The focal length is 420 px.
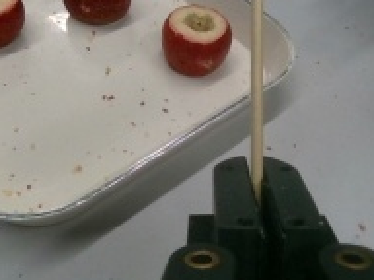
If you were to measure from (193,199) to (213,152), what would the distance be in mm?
24

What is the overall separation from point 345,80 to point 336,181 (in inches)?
2.55

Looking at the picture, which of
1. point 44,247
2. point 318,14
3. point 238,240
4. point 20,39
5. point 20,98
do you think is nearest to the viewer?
point 238,240

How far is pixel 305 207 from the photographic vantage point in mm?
78

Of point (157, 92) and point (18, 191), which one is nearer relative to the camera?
point (18, 191)

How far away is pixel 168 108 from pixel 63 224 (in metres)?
0.06

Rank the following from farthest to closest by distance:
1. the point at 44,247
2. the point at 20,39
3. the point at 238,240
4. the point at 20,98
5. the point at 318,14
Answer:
the point at 318,14, the point at 20,39, the point at 20,98, the point at 44,247, the point at 238,240

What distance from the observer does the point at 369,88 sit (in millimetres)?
206

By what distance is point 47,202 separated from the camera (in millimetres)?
144

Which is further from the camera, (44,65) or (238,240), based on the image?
(44,65)

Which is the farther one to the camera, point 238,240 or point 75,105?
point 75,105

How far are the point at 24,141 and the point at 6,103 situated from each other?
0.067 ft

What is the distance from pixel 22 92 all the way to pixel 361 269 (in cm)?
15.0

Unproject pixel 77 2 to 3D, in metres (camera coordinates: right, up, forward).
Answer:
(-0.049, 0.061, 0.195)

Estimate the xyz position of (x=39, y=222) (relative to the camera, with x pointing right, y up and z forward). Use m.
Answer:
(-0.045, -0.025, 0.129)

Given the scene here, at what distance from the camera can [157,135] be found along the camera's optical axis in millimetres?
168

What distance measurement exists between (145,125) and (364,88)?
0.11 metres

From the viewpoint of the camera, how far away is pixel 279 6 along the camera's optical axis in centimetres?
24.2

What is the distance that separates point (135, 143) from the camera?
0.16 m

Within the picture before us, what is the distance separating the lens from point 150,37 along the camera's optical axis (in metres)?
0.20

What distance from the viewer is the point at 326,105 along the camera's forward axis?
195 mm

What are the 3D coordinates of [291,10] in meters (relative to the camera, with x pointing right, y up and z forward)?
(0.059, 0.073, 0.241)

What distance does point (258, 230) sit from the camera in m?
0.07
